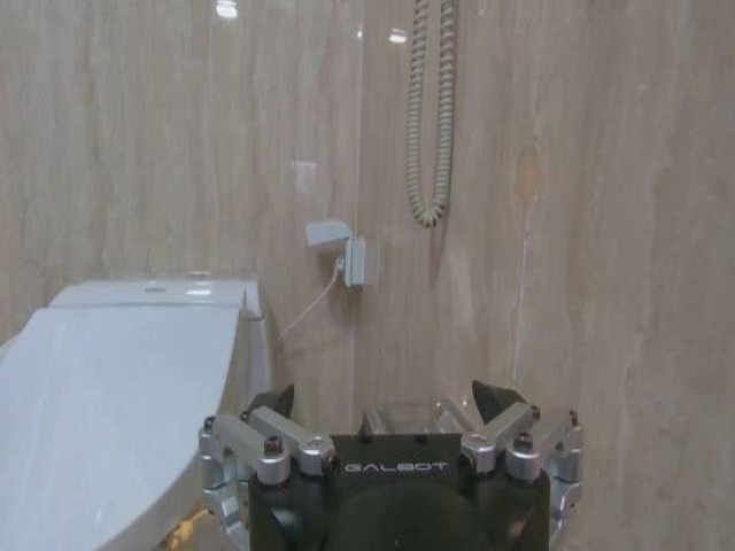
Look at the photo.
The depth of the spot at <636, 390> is seven inches.
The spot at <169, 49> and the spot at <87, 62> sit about six inches from each other.
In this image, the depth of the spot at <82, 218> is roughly twenty-nine inches.
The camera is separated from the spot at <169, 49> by thirty inches.
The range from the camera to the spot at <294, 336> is thirty-three inches.
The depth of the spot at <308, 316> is thirty-three inches.
